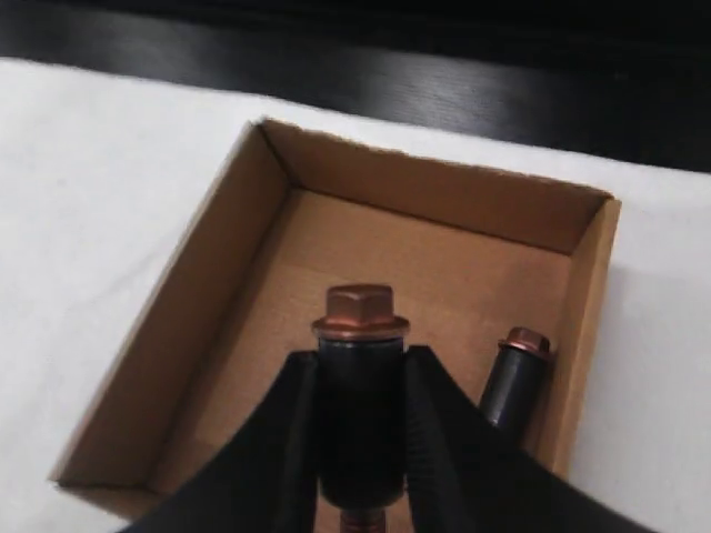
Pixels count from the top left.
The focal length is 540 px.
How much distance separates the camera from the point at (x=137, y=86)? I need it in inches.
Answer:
11.8 inches.
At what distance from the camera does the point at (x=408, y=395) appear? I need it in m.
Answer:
0.115 metres.
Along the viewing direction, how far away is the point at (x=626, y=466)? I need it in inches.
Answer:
7.4 inches.
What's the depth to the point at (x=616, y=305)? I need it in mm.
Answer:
213 millimetres.
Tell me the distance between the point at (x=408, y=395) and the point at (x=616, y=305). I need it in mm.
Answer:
133 millimetres.
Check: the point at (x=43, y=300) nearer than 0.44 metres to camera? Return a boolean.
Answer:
True
